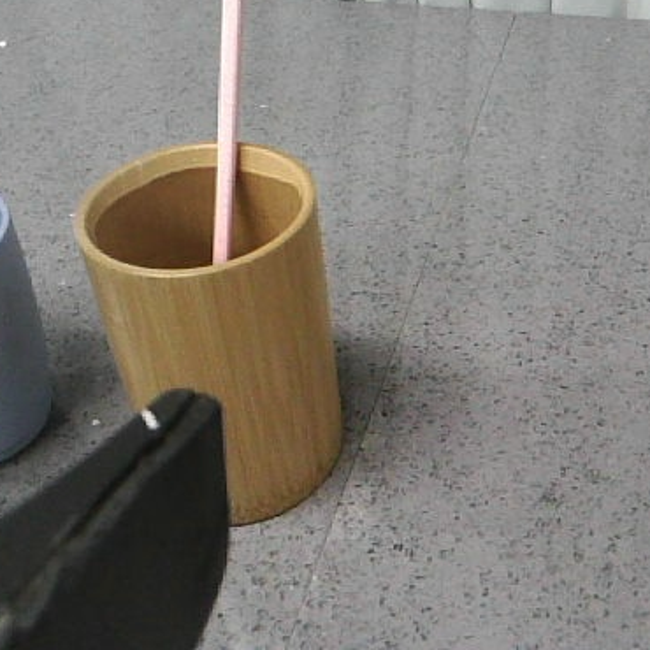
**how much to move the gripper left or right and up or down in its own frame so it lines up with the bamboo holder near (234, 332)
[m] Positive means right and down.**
-0.075, 0.070

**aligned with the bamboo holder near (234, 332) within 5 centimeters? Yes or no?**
no

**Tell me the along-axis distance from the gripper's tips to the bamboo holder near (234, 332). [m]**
0.159

